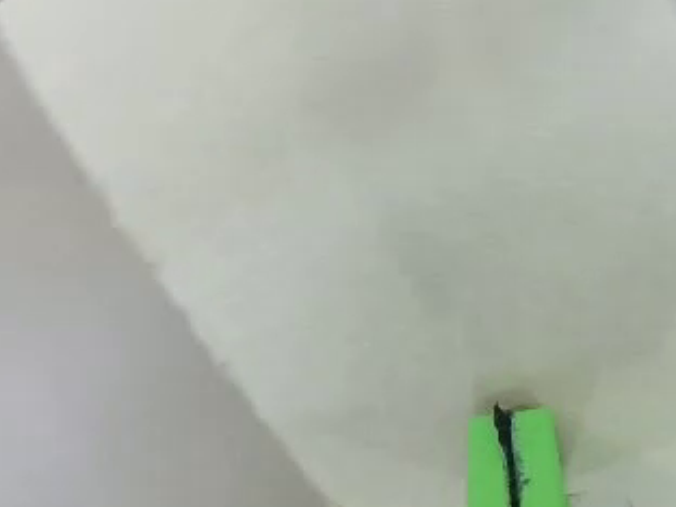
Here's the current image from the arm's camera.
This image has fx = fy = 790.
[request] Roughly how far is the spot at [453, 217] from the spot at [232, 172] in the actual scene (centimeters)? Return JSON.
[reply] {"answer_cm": 4.2}
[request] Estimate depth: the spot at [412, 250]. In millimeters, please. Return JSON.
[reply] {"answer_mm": 143}
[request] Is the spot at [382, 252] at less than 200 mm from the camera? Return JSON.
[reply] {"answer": true}
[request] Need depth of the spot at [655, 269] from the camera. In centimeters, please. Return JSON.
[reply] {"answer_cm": 13.2}
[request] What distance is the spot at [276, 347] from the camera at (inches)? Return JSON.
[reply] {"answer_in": 6.2}
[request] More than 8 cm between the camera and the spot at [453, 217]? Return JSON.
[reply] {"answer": true}
